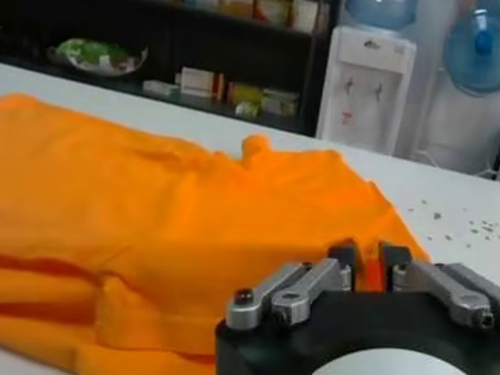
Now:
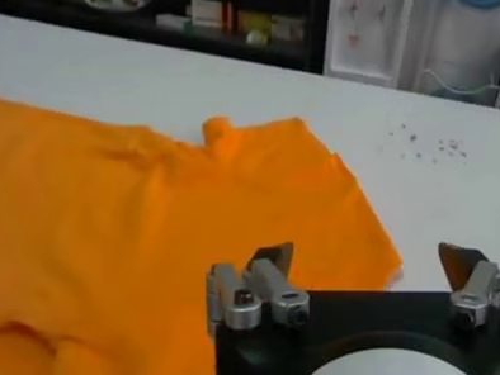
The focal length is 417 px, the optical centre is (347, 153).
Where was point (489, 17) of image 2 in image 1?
[483, 102]
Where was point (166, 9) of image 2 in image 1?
[155, 76]
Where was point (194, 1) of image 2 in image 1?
[185, 70]
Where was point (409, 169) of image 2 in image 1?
[439, 257]
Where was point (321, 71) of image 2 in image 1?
hidden
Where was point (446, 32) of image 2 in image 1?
[440, 115]
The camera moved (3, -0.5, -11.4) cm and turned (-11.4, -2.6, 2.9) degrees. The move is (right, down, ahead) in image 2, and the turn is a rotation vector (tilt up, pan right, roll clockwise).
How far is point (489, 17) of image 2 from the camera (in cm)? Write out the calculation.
In image 1: (483, 102)
Lens distortion: small
With the camera's turn undone = (483, 102) rotated by (11.4, 2.6, -2.9) degrees = (506, 5)
Parallax in x = 506 − 489 = 17 px
Pixels from centre = 506 − 347 = 159 px
Depth = (focal length × move right − pixels from centre × move ahead) / parallax = (417 × 3 − 159 × (-11.4)) / 17 = (1251 − (-1812.6)) / 17 = 3063.6 / 17 = 180.2 cm
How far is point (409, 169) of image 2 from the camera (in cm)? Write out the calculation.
In image 1: (439, 257)
Lens distortion: small
With the camera's turn undone = (439, 257) rotated by (11.4, 2.6, -2.9) degrees = (459, 168)
Parallax in x = 459 − 409 = 50 px
Pixels from centre = 459 − 347 = 112 px
Depth = (focal length × move right − pixels from centre × move ahead) / parallax = (417 × 3 − 112 × (-11.4)) / 50 = (1251 − (-1276.8)) / 50 = 2527.8 / 50 = 50.6 cm
